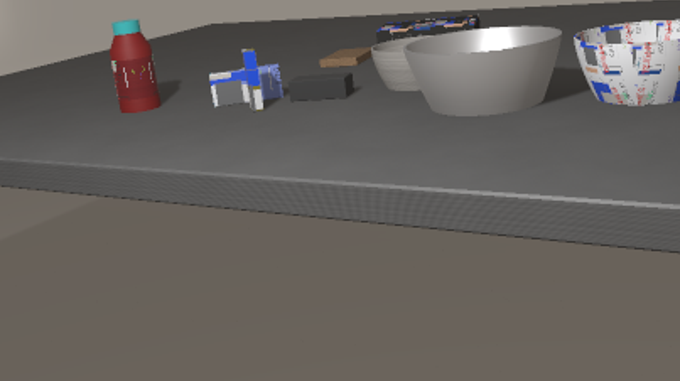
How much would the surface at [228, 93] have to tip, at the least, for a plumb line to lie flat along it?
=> 0 deg
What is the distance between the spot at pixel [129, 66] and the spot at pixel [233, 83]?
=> 12.1 centimetres
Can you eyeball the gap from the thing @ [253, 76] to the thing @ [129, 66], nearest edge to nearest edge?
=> 13.7 centimetres
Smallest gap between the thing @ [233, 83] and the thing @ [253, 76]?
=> 4.0 centimetres
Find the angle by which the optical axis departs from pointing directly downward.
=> 73 deg
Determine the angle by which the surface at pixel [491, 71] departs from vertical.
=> 18 deg
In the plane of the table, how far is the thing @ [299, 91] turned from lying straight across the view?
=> 17 deg
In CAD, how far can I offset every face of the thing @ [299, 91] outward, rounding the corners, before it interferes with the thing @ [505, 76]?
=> 9.9 centimetres
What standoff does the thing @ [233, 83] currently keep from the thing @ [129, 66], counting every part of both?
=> 7.5 centimetres
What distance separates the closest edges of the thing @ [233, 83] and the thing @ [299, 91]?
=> 1.9 centimetres
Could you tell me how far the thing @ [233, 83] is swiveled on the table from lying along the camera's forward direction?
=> 84 deg
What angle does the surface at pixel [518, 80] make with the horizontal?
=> 70 deg
